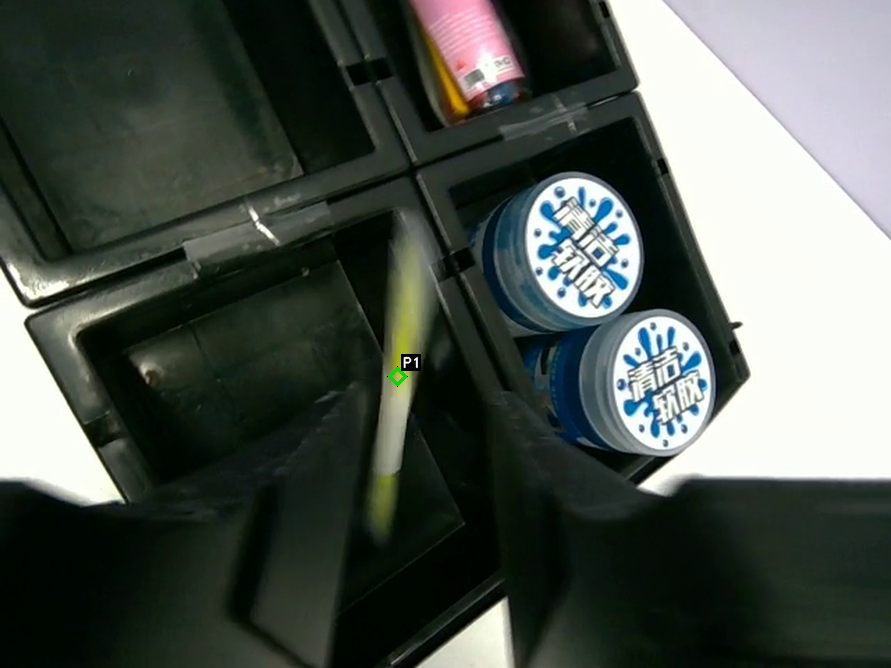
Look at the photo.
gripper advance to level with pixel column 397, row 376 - 4 cm.
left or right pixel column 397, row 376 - Left.
